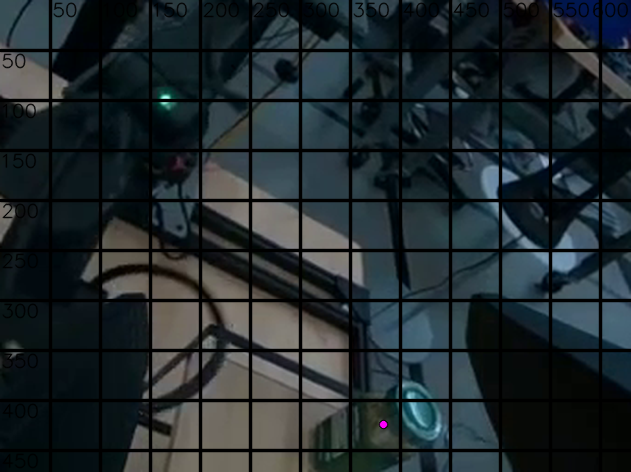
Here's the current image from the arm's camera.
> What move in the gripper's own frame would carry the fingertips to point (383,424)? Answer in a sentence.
In the end effector's own frame, reaching point (383,424) takes a move of 83 millimeters right, 237 millimeters down and 257 millimeters forward.
